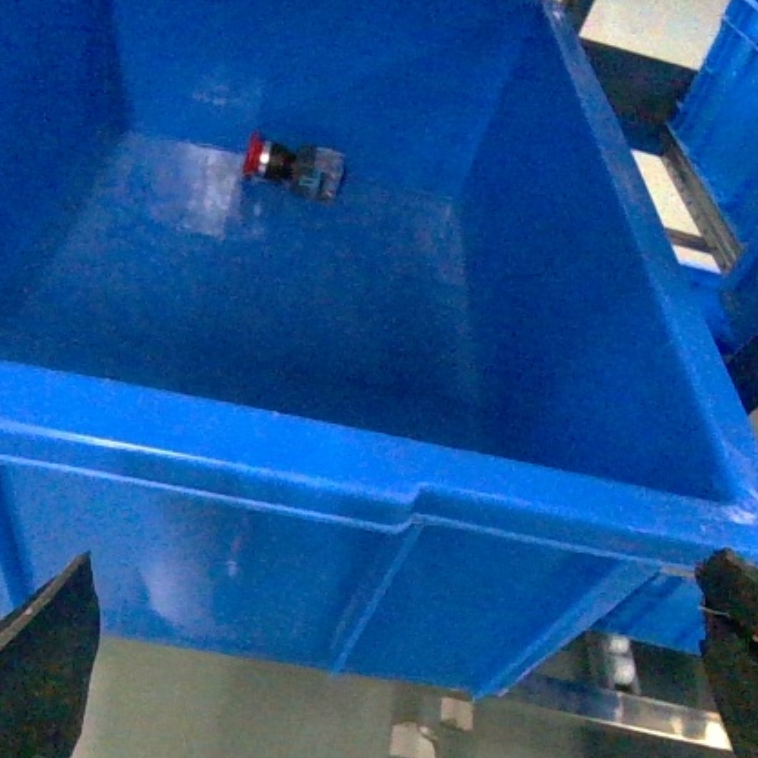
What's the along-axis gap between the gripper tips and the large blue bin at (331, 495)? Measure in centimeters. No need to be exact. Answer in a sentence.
For the fingertips to be even with the large blue bin at (331, 495), the arm must advance 9cm.
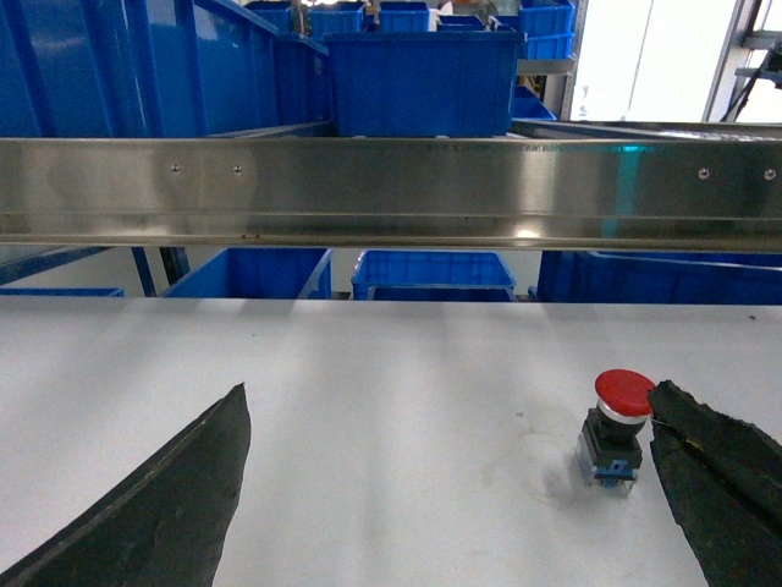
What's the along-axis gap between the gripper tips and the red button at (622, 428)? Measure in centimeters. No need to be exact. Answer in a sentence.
For the fingertips to be even with the red button at (622, 428), the arm must advance 14cm.
